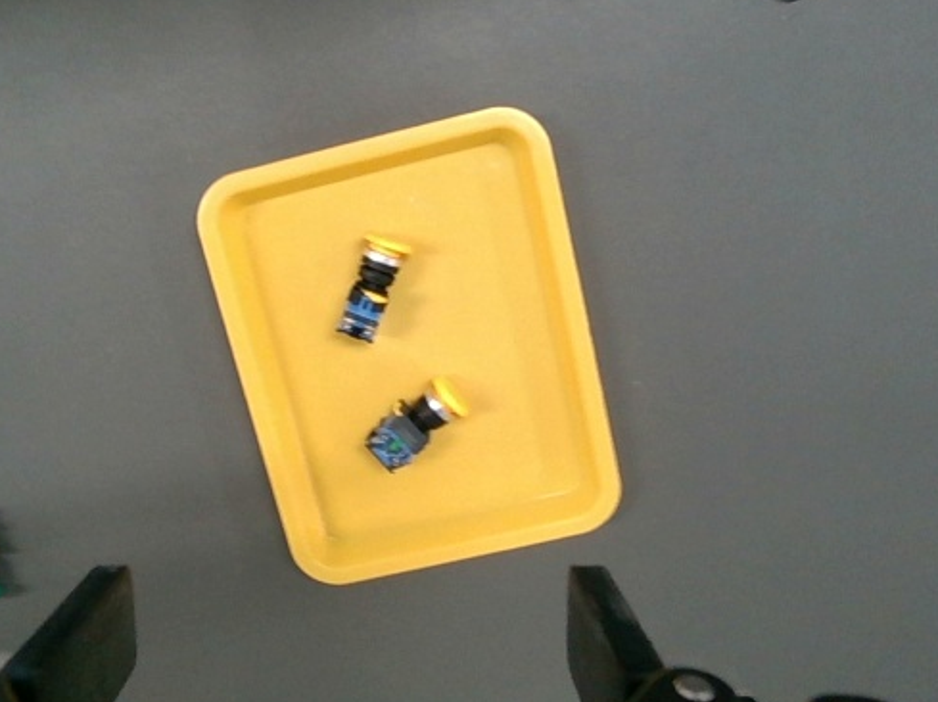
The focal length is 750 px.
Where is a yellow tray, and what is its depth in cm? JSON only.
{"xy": [484, 313], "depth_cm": 58.4}
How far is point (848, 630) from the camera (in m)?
0.62
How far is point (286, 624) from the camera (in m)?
0.64
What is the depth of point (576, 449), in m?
0.60
